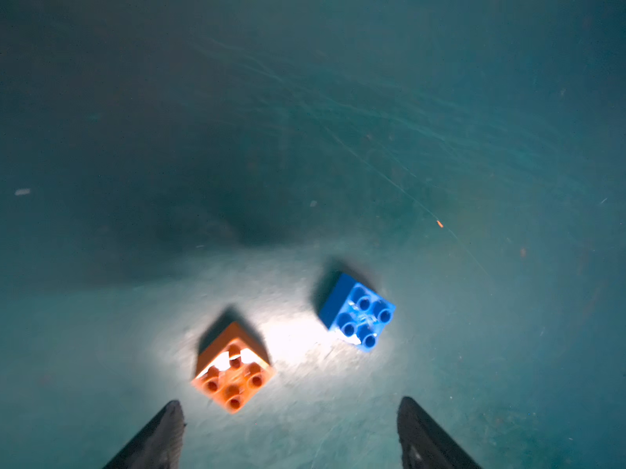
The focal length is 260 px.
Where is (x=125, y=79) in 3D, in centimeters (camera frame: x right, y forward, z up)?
(-8.4, 11.3, 6.4)

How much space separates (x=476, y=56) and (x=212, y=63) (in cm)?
14.9

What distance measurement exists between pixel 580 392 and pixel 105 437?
39.7 centimetres

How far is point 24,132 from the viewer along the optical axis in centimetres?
10.4

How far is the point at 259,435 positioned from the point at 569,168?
0.910ft

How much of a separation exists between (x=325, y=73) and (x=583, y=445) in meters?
0.42

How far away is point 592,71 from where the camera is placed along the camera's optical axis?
0.20 m

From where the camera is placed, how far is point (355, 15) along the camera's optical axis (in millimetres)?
141

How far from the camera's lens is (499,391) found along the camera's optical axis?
23.1 centimetres

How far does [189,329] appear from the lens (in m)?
0.14

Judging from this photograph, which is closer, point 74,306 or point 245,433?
point 74,306

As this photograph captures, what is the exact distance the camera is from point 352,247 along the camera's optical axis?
0.535 ft

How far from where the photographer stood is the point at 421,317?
7.49 inches

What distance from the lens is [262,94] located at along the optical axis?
0.13 m

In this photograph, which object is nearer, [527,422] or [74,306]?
[74,306]

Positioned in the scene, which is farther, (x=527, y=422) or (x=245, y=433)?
(x=527, y=422)

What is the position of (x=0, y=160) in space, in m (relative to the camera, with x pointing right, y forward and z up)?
(-0.135, 0.103, 0.030)

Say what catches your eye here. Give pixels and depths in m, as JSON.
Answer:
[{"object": "dark blue brick", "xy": [358, 315], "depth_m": 0.151}, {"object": "orange brick", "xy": [232, 372], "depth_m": 0.131}, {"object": "scuffed teal worktop", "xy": [324, 122], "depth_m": 0.145}]
